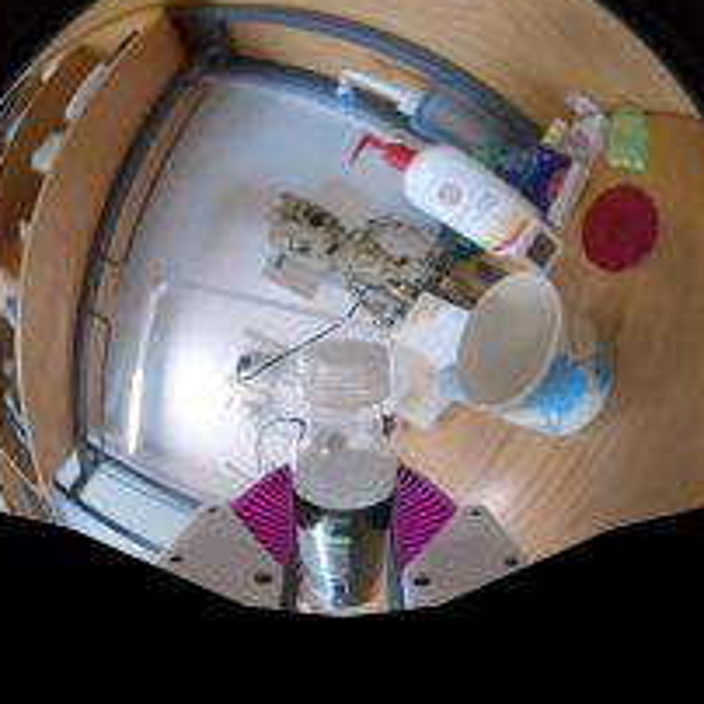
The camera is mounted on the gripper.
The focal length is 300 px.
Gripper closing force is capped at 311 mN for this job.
Q: Find how much deeper the surface at (458,263) is than the surface at (339,412) in this image. (Unit: millimetres)
A: The depth of the surface at (458,263) exceeds that of the surface at (339,412) by 289 mm.
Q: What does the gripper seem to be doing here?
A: Holding a clear-capped bottle, perhaps to move it.
Q: Tell me: the surface at (587,252) or the white sheet near (196,371), which is nearer the camera?
A: Of the surface at (587,252) and the white sheet near (196,371), the camera is closer to the surface at (587,252).
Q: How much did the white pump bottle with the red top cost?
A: The photo can't tell me what that bottle cost.
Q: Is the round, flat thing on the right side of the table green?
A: No, it's dark red.
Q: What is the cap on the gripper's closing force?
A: 311 mN
